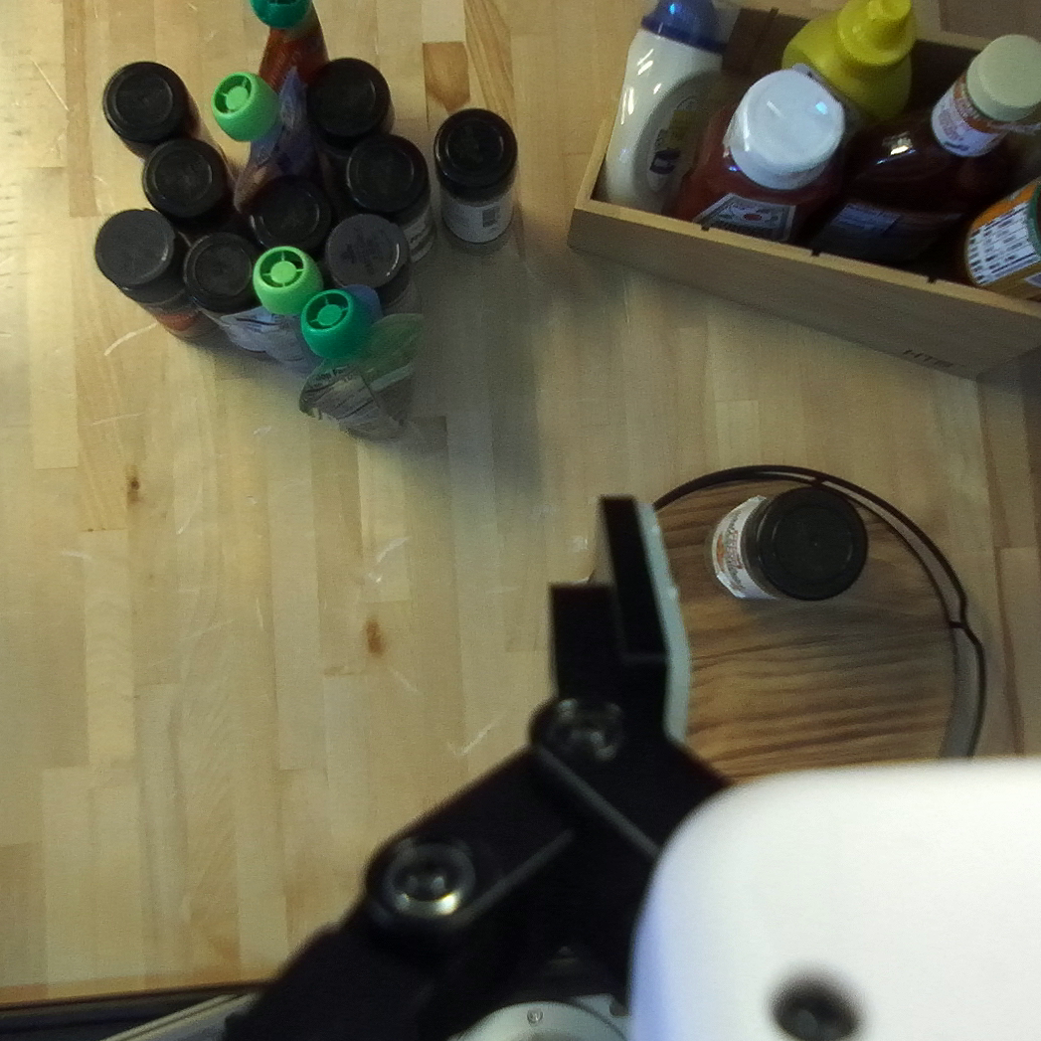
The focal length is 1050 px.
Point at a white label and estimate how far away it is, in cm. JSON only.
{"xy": [738, 214], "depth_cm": 57.1}
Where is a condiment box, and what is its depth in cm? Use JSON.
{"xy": [951, 326], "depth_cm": 59.0}
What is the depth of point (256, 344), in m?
0.601
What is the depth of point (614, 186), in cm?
60.3
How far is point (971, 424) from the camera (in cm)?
66.0
